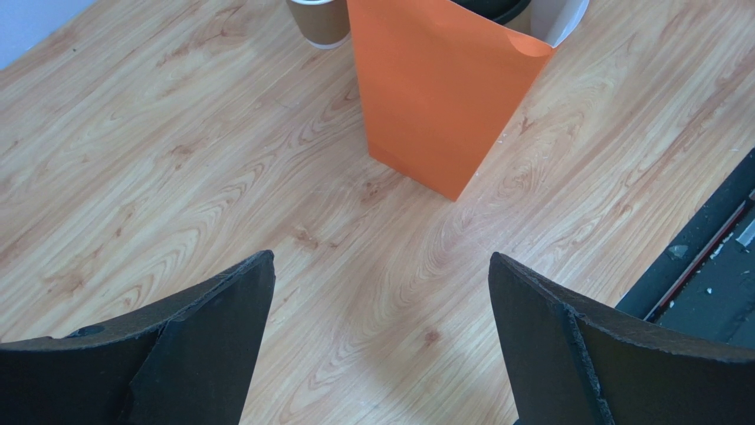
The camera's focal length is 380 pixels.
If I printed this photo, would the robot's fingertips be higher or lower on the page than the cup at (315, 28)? Lower
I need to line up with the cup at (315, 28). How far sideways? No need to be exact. Left by 78 mm
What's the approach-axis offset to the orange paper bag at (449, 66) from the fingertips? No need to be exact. 120 mm
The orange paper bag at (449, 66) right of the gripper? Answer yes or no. Yes
